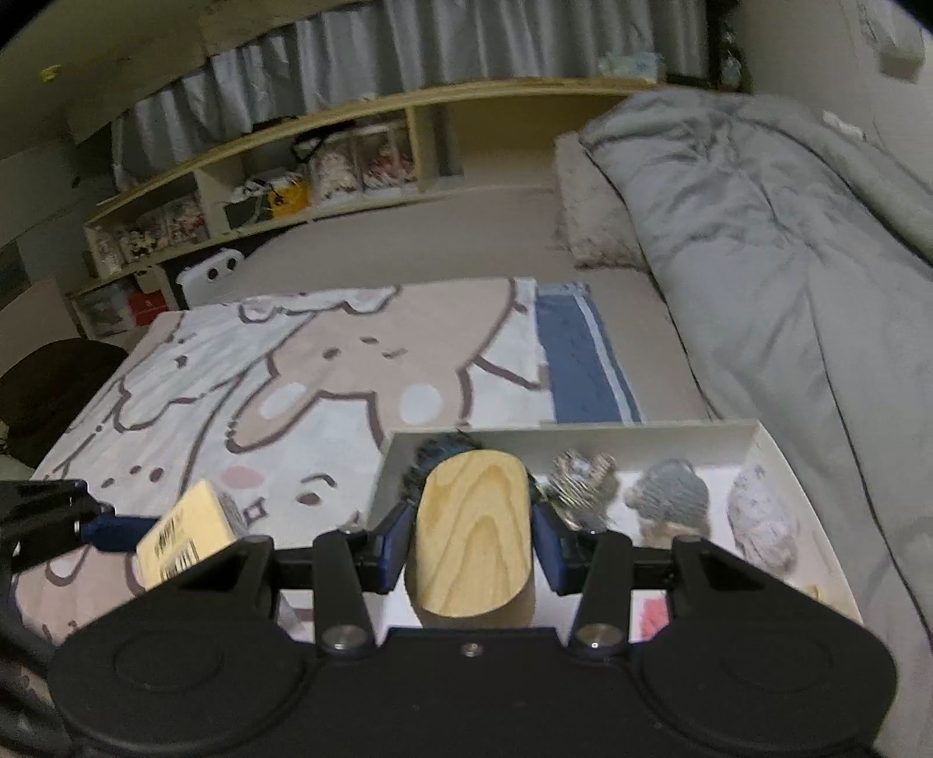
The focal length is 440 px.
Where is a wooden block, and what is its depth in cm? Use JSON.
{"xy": [473, 537], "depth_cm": 12.4}
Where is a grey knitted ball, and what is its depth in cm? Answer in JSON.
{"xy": [671, 490], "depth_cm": 26.7}
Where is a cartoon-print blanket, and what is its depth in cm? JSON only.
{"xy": [327, 374], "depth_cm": 49.4}
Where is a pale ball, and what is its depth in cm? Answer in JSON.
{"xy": [761, 513], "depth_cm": 25.1}
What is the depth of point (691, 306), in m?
0.45
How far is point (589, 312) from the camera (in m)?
0.53
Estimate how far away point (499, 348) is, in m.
0.48
